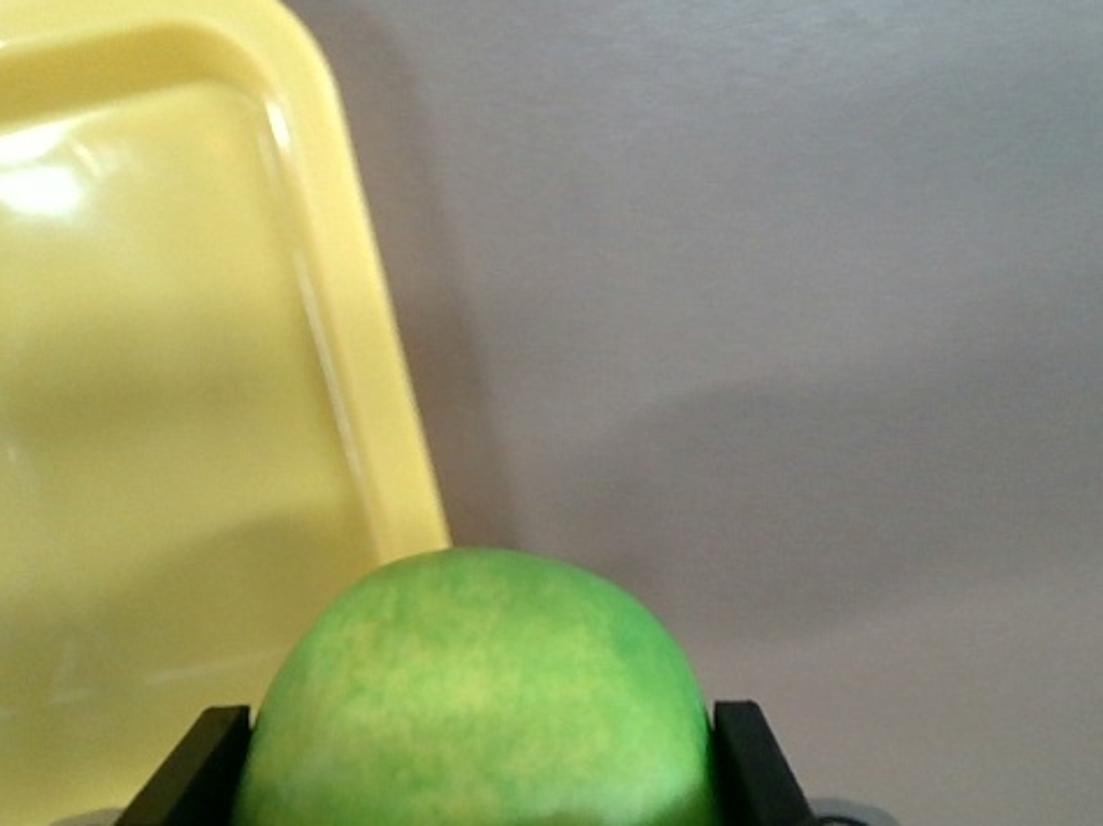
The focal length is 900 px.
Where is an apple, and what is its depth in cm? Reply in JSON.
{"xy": [477, 750], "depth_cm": 11.4}
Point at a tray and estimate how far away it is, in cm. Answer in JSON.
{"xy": [70, 377], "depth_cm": 24.4}
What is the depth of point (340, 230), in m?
0.214
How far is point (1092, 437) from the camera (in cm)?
26.9
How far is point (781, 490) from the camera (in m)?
0.269
